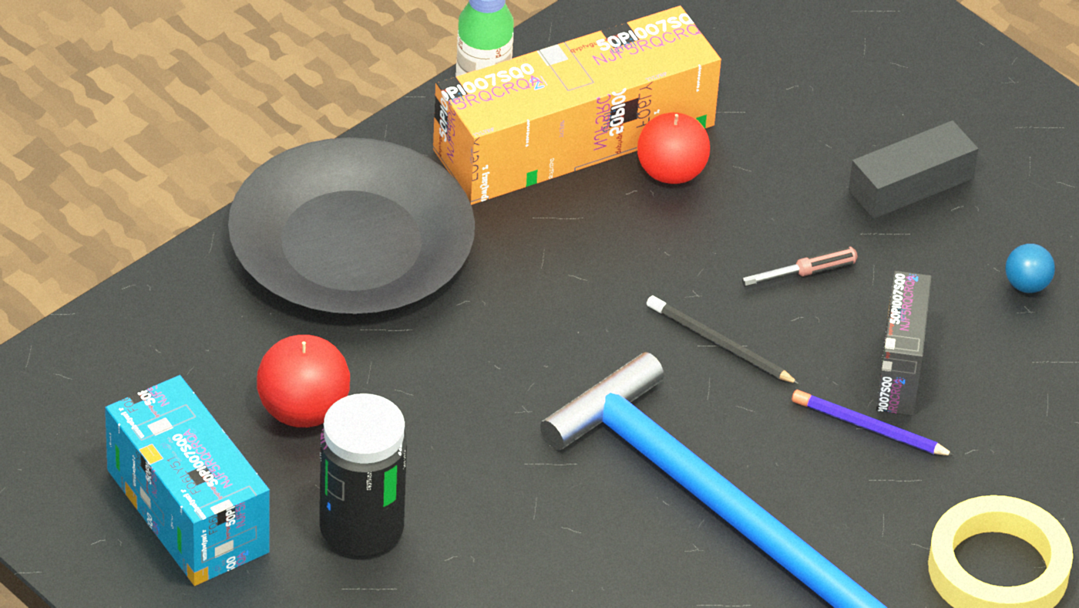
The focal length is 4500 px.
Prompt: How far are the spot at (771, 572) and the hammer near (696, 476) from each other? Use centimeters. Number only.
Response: 10

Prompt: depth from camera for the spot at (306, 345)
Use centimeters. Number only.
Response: 350

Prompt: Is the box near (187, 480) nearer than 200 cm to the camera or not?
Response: Nope

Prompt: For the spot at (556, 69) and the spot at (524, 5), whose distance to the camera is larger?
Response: spot at (524, 5)

